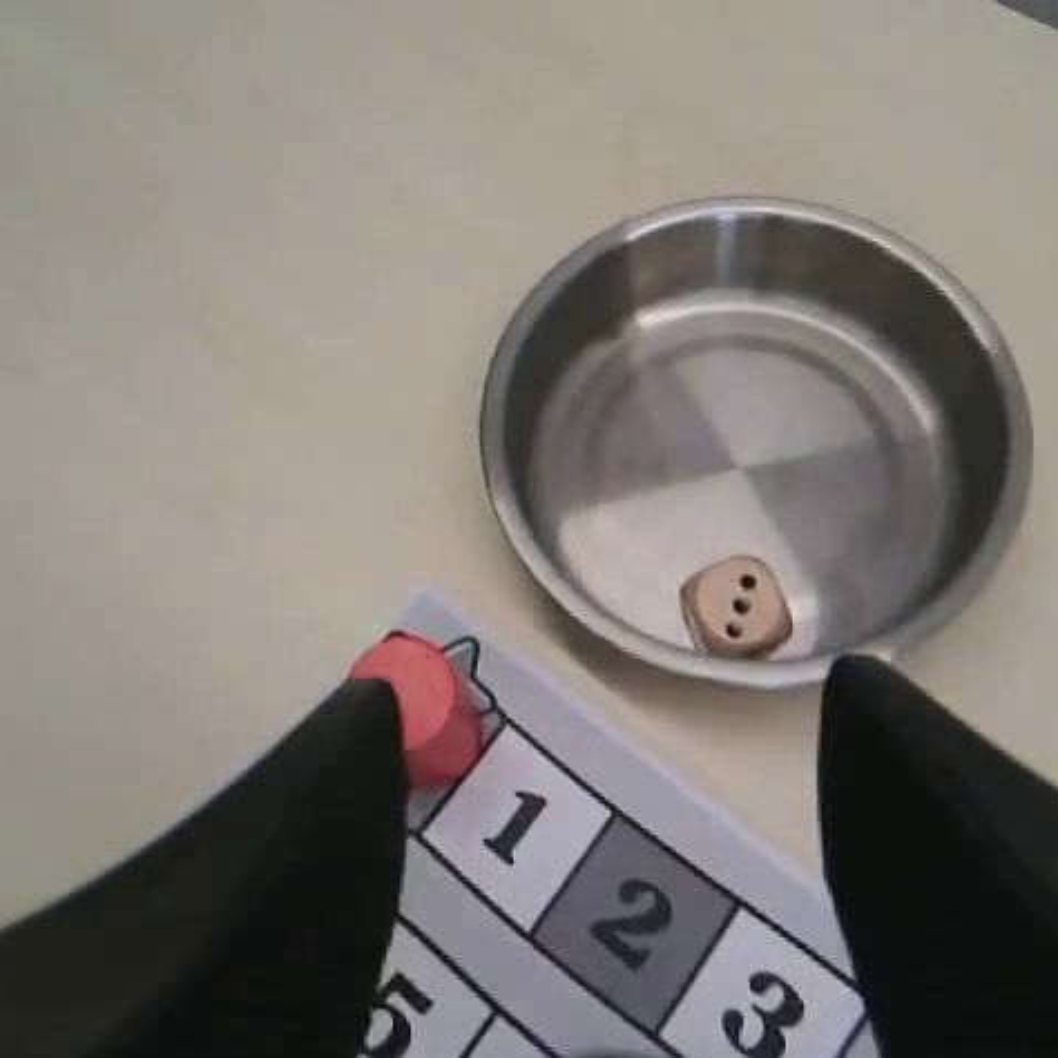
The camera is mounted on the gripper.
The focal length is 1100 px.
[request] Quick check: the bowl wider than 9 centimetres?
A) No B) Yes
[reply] B)
